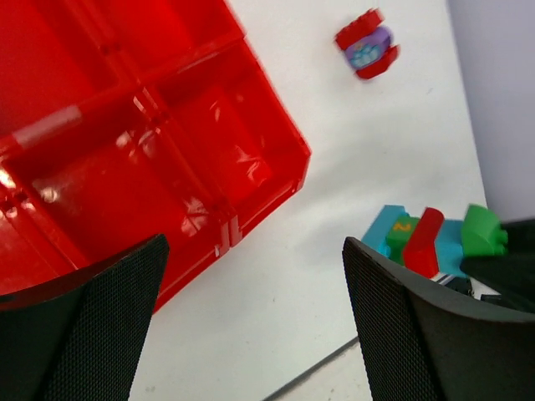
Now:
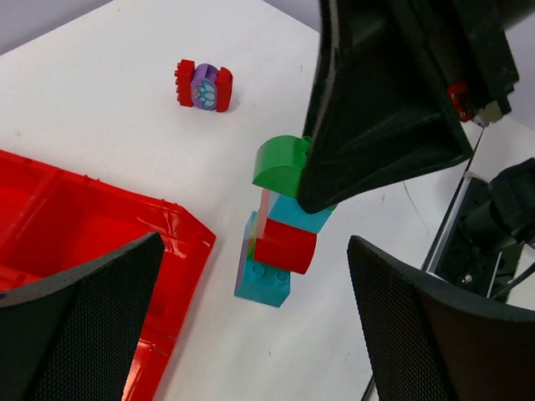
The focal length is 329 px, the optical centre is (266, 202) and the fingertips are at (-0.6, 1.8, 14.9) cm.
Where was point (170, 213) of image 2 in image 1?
[298, 149]
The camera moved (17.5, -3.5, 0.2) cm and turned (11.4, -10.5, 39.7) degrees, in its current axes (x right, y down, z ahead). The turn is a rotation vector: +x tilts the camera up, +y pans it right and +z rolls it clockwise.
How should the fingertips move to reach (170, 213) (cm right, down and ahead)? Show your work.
Match in image 1: (298, 149)
Lens distortion: small
With the camera's turn undone = (298, 149) rotated by (-11.4, 10.5, -39.7) degrees = (335, 181)
Shift in x = 335 - 170 = 165 px
Pixels from centre = 335 - 266 = 69 px
Depth = (focal length × move right - pixels from centre × move ahead) / shift = (329 × 17.5 - 69 × 0.2) / 165 = (5757.5 - 13.8) / 165 = 5743.7 / 165 = 34.8 cm
Right of the camera = (x - centre x) × depth / focal length = (170 - 266) × 34.8 / 329 = -10.2 cm
Down from the camera = (y - centre y) × depth / focal length = (213 - 202) × 34.8 / 329 = 1.2 cm
Offset = (right, down, depth) - fingertips = (-10.2, 1.2, 34.8) - (-0.6, 1.8, 14.9) = (-9.6, -0.6, 19.9) cm
Would closing now pinch that exact spot? no
